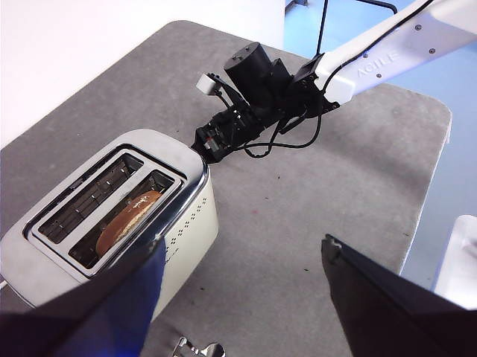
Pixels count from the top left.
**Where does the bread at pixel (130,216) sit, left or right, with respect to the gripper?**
left

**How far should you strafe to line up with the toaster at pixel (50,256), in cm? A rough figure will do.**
left by 21 centimetres

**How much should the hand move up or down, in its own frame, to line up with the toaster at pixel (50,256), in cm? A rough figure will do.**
down by 14 centimetres

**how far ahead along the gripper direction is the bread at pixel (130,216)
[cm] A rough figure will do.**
25 centimetres

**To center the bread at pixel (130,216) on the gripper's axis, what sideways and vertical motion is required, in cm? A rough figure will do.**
left by 13 centimetres and down by 11 centimetres

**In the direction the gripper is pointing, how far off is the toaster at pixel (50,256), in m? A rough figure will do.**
0.20 metres

